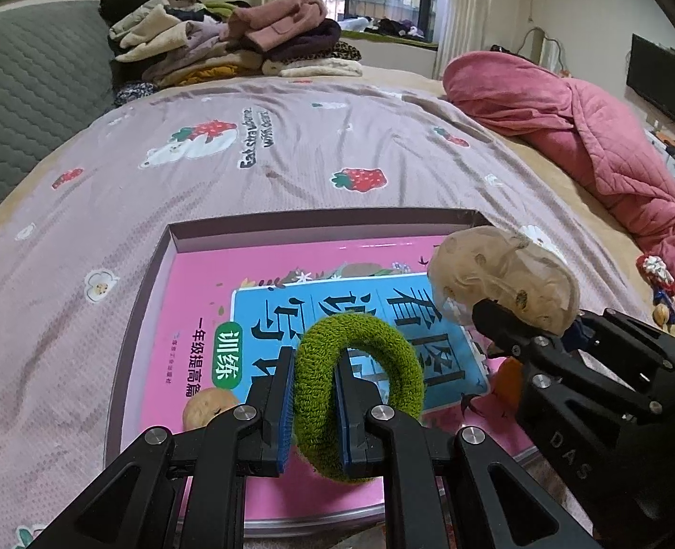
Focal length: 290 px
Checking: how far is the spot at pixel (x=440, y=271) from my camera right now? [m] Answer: Measured from the camera, the spot at pixel (x=440, y=271) is 0.140 m away.
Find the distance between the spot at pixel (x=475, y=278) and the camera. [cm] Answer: Seen from the camera, the spot at pixel (x=475, y=278) lies at a depth of 12.8 cm.
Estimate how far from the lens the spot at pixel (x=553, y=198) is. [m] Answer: Measured from the camera, the spot at pixel (x=553, y=198) is 0.365 m away.
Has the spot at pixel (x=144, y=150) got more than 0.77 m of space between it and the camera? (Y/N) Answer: N
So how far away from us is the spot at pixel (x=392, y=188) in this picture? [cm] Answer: Looking through the camera, the spot at pixel (x=392, y=188) is about 34.6 cm away.
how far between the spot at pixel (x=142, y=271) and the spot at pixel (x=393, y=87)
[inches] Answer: A straight line from the spot at pixel (x=142, y=271) to the spot at pixel (x=393, y=87) would be 37.2 in long.
